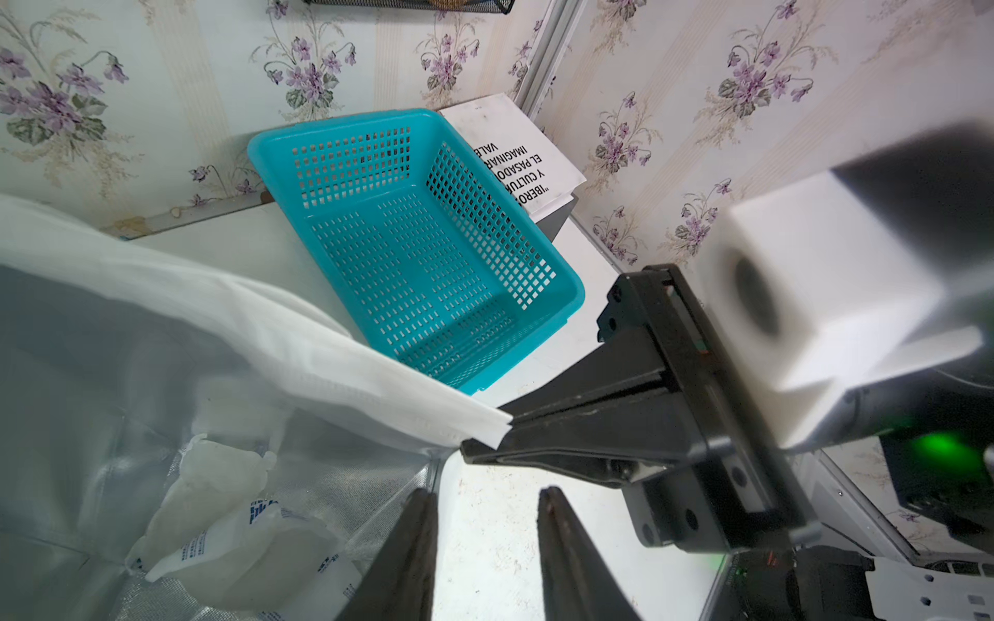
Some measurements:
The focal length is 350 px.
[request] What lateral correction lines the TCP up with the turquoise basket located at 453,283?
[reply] 5.3 centimeters left
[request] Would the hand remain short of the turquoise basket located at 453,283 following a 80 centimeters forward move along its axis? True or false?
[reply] false
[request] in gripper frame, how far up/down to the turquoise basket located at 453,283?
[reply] 11.0 centimeters down
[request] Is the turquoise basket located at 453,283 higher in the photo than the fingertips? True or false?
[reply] true
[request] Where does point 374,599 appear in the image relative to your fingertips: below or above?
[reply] below
